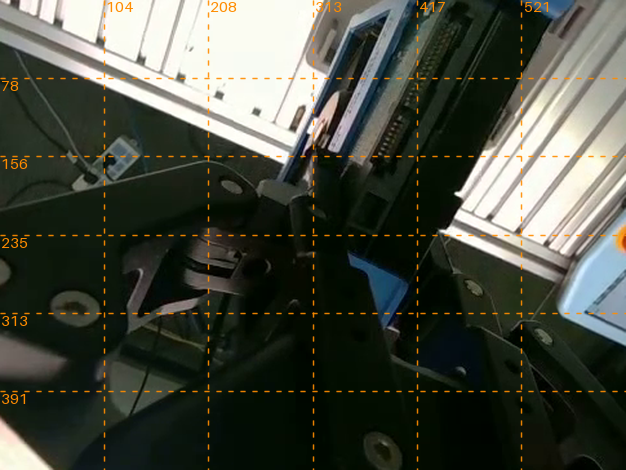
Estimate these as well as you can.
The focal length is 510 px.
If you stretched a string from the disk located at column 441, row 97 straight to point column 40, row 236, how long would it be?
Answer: About 86 mm apart.
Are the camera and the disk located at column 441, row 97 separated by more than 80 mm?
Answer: yes
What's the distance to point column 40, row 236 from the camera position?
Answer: It's 77 mm away.
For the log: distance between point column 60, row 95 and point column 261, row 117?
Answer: Roughly 1098 mm in a straight line.
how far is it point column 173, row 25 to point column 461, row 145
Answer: Close to 438 mm.
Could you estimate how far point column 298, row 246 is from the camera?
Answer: It's roughly 103 mm from the lens.
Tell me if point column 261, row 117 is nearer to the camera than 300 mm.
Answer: no
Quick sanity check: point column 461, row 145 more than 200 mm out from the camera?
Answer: no
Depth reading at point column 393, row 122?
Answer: It's about 121 mm away.
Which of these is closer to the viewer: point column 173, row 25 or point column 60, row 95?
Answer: Closer: point column 173, row 25
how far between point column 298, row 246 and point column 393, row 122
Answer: Around 40 mm.
